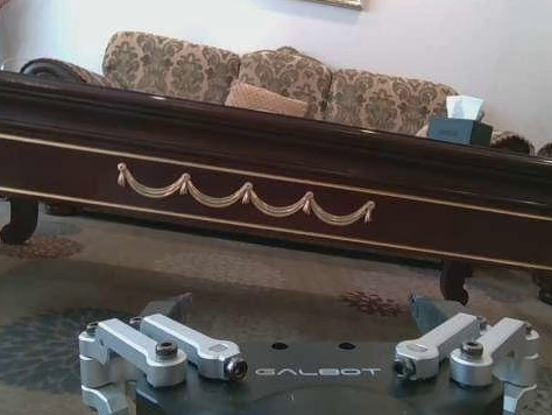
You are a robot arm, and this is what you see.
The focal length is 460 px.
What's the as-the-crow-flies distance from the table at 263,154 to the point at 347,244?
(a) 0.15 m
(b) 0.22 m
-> (b)
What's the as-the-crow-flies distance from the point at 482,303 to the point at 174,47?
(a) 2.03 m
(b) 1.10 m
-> (a)
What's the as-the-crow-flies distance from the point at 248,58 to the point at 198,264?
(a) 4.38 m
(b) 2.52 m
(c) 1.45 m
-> (c)
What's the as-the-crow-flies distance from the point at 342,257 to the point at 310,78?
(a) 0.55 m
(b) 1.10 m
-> (b)
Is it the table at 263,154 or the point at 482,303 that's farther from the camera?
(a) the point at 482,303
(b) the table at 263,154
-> (a)
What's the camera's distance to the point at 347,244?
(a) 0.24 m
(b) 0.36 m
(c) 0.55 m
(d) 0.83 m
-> (d)
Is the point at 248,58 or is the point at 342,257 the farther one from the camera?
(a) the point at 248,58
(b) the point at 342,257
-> (a)
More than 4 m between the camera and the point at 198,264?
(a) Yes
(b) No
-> (b)
